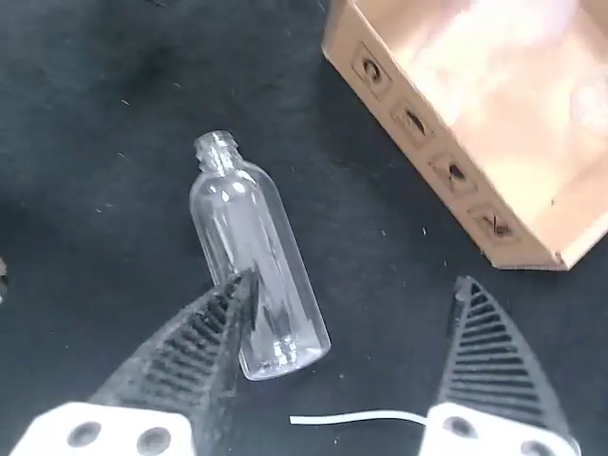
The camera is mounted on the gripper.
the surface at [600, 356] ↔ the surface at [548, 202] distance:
0.089m.
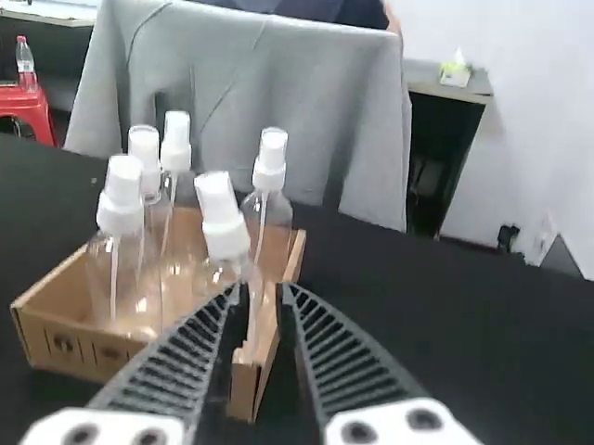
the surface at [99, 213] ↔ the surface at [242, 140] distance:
0.435m.
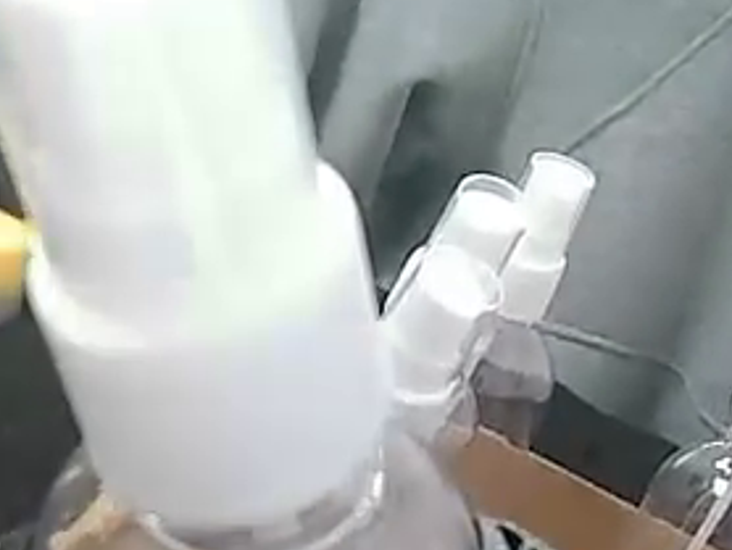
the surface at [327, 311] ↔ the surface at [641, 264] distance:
0.569m.
